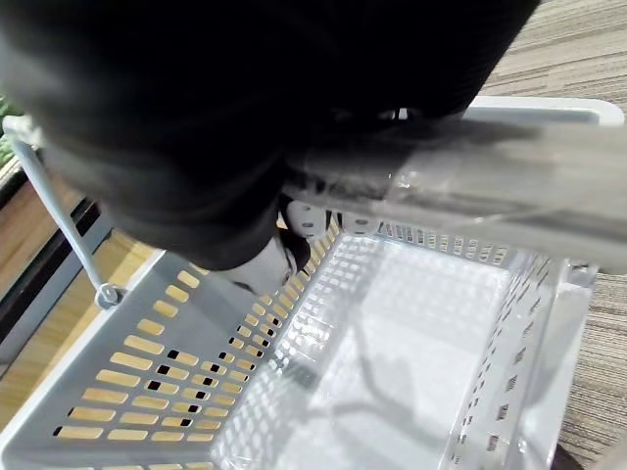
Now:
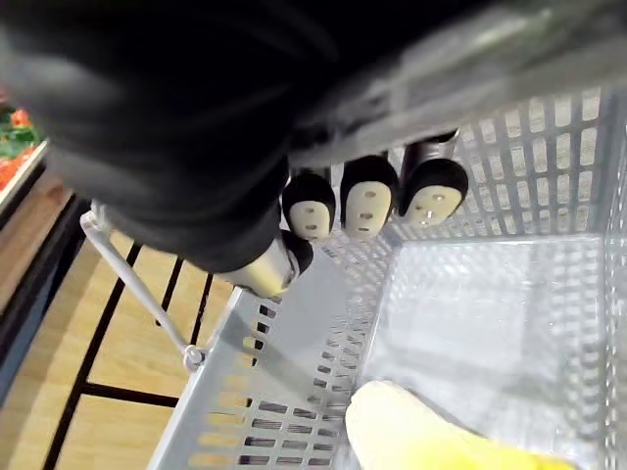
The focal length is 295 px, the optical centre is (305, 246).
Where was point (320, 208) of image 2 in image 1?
moved
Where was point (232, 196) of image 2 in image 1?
on the gripper
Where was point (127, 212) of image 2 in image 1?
on the gripper
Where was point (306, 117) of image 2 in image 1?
on the gripper
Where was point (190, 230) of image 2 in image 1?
on the gripper
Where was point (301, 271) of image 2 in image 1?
on the gripper
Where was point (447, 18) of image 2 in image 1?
on the gripper
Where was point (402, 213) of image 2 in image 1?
on the gripper
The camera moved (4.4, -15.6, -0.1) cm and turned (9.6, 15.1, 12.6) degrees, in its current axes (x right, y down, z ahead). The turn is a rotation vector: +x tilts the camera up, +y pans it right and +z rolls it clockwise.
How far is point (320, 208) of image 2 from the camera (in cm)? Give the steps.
Match in image 1: it moved, so can't triangulate
Depth ≈ 9.7 cm
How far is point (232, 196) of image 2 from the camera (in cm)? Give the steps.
Match in image 1: it moves with the camera, so can't triangulate
Depth ≈ 6.2 cm
